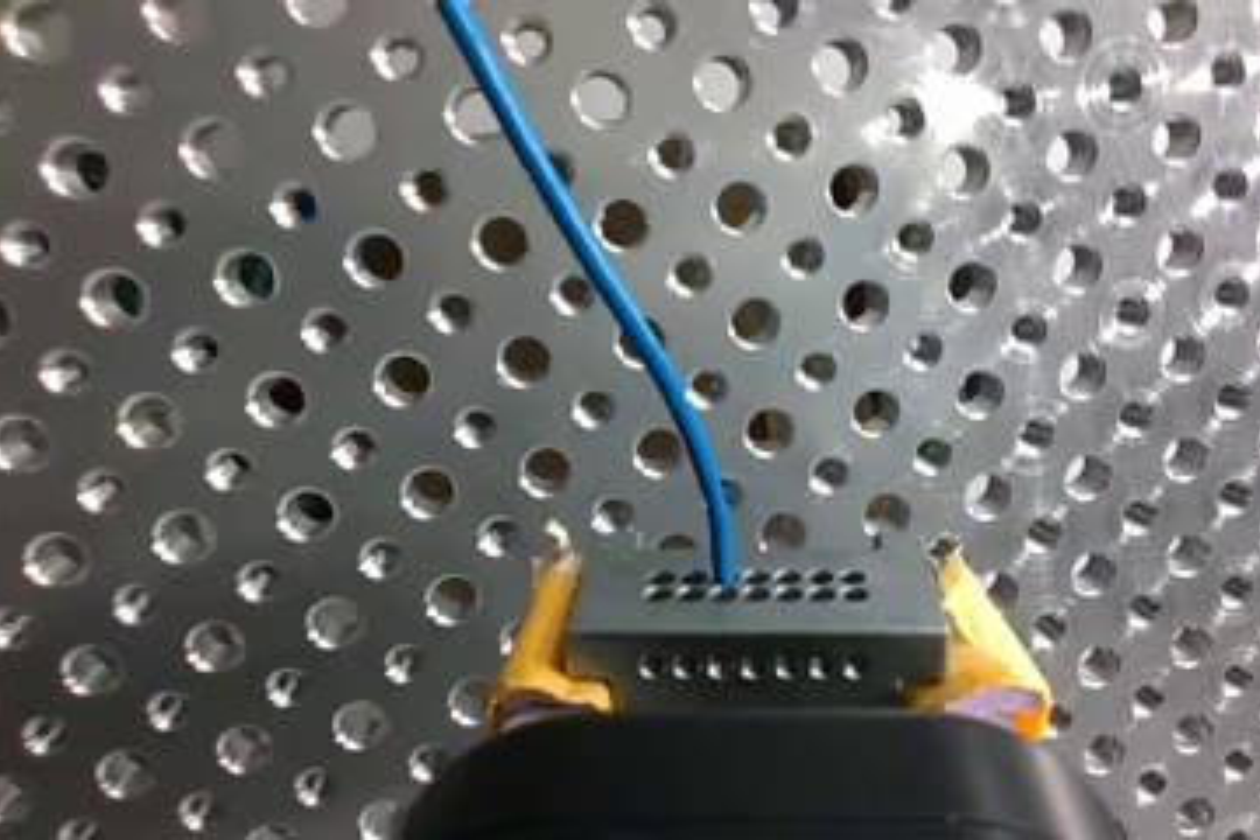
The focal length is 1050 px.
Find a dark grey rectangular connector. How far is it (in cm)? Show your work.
Position in the image: (820, 635)
Endpoints: (572, 628), (946, 628)
Apparent size = 946 - 572 = 374 px
True size ≈ 4.3 cm
Depth = focal length * true size / apparent size = 1050 * 4.3 / 374 = 12.1 cm
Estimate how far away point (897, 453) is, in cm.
19.5
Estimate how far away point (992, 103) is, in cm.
18.3
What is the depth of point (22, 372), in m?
0.167
